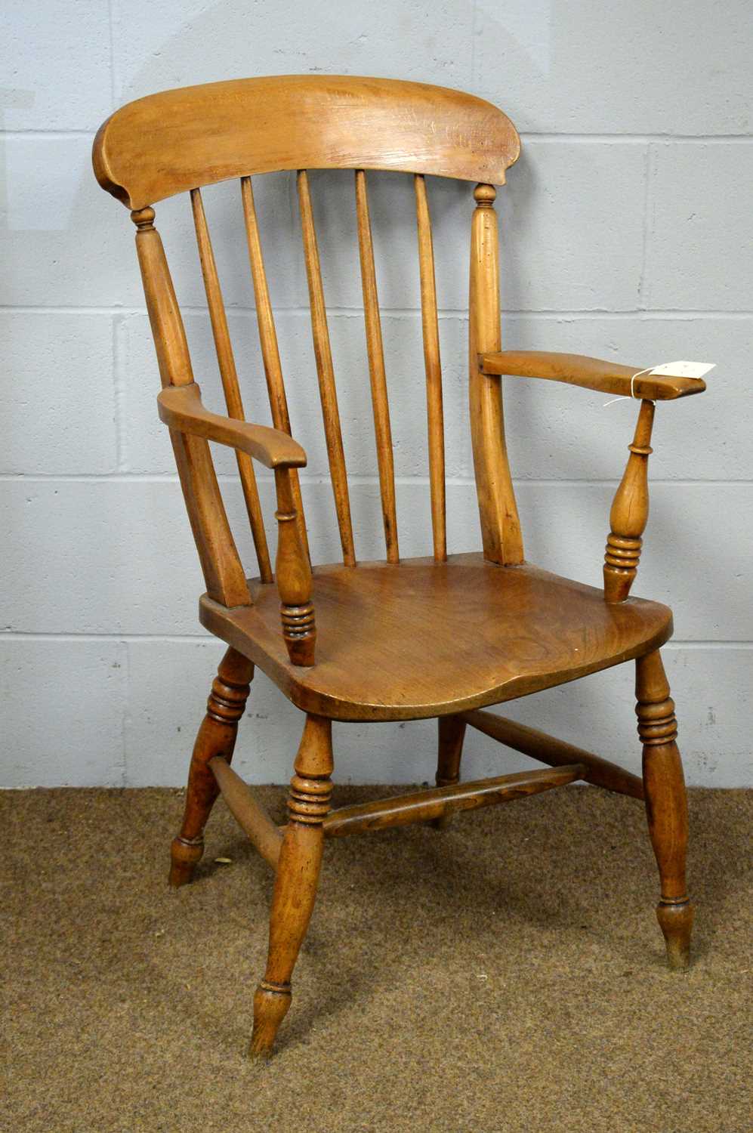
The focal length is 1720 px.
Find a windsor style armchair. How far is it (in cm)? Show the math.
Position in the image: (393, 598)
Edges: (271, 81), (671, 965)
Size in the image = sqrt((671 - 271)^2 + (965 - 81)^2) = 970 px
True size: about 110.7 cm
Distance = focal length * true size / size in the image = 1720 * 110.7 / 970 = 196.3 cm
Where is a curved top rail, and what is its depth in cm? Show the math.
Position in the image: (297, 133)
Edges: (97, 143), (510, 122)
Size in the image = sqrt((510 - 97)^2 + (143 - 122)^2) = 414 px
True size: about 49.3 cm
Distance = focal length * true size / size in the image = 1720 * 49.3 / 414 = 204.8 cm
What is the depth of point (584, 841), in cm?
228.7
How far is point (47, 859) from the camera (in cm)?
224.4
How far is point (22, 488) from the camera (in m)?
2.33
